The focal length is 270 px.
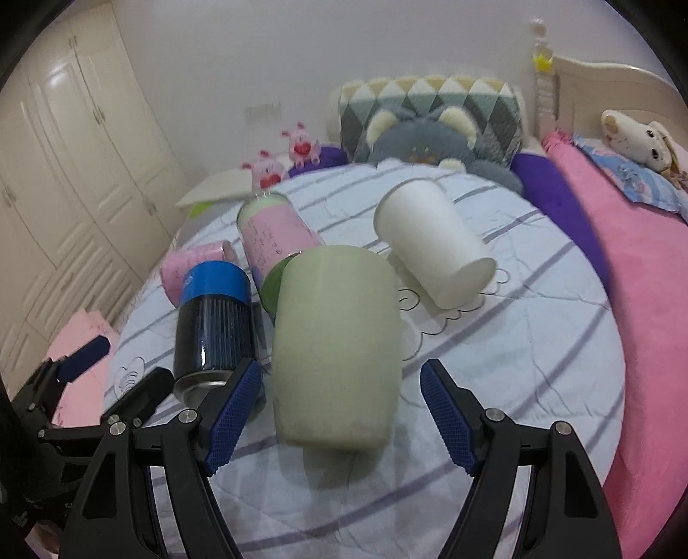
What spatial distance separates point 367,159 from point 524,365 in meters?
0.824

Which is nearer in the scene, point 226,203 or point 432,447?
point 432,447

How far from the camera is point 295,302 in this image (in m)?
0.131

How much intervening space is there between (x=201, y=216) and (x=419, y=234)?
1202 mm

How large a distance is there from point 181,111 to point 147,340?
5.557ft

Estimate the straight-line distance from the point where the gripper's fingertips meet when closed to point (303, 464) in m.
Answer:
0.073

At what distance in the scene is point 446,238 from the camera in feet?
0.524

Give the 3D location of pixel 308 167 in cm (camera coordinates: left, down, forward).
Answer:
(10.0, -40.4, 77.8)

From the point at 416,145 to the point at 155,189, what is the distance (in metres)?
1.725

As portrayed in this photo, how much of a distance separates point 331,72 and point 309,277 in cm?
115.0

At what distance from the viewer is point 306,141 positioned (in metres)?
0.766

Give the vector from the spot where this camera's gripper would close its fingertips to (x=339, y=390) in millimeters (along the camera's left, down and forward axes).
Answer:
(1, 4, -22)

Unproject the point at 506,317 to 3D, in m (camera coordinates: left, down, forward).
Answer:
(-0.121, 0.017, 0.165)

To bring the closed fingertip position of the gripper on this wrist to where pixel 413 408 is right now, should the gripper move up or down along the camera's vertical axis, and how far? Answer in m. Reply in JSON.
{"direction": "down", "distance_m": 0.033}

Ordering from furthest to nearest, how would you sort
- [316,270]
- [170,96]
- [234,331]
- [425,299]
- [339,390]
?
1. [170,96]
2. [425,299]
3. [234,331]
4. [316,270]
5. [339,390]

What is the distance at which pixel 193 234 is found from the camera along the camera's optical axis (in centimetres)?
106.9

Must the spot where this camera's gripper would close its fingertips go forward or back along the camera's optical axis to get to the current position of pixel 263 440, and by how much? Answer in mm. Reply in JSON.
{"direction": "forward", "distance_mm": 25}

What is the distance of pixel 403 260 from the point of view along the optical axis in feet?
0.651

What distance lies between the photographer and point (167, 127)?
50.11 inches

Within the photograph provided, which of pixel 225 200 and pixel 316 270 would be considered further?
pixel 225 200

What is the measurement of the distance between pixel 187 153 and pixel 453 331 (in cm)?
198.1

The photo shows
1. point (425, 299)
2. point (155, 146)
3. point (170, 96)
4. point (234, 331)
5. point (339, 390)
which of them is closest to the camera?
point (339, 390)

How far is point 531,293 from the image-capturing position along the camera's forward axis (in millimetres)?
170

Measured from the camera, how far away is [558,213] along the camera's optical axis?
1.336 ft

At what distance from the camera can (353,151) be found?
878 mm

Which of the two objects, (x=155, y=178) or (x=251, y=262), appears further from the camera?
(x=155, y=178)

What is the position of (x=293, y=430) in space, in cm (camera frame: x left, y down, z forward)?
(2.0, 5.9, 10.4)
